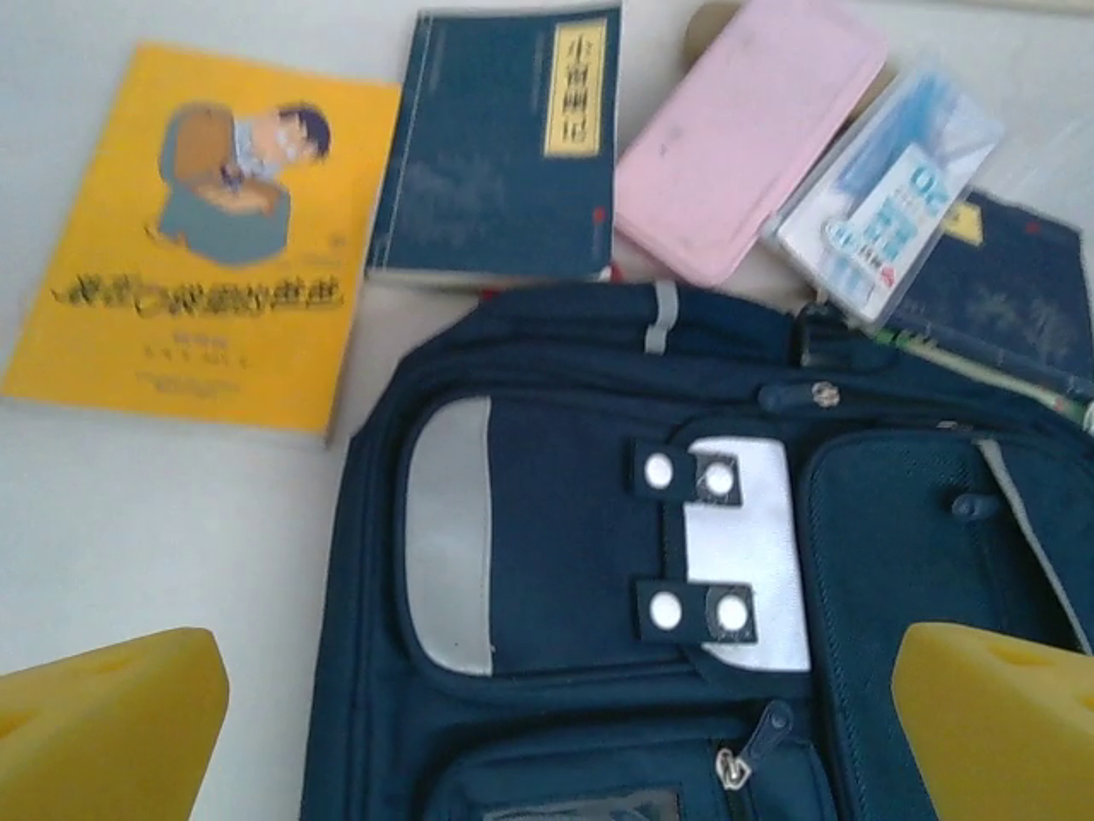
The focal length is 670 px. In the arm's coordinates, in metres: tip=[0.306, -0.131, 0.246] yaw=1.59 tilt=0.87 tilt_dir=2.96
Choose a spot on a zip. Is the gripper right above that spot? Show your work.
Zip: at (735, 768)
Spot straight below the gripper: (463, 667)
Offset right in the picture: about 0.109 m
Offset up in the picture: about -0.038 m
Picture right, in the arm's axes = (cos(yaw), sin(yaw)) = (cos(1.59), sin(1.59)) = (-0.019, 1.000)
Picture up, in the arm's axes = (-sin(yaw), cos(yaw)) = (-1.000, -0.019)
Move = offset right * picture right + offset up * picture up = 0.109 * (-0.019, 1.000) + (-0.038) * (-1.000, -0.019) = (0.036, 0.110) m
Goal = tip + move = (0.306, -0.131) + (0.036, 0.110) = (0.342, -0.021) m
Distance to move = sqrt(0.036^2 + 0.110^2) = 0.116 m
Lined up (within 0.02 m)? 0.116 >= 0.02, so no
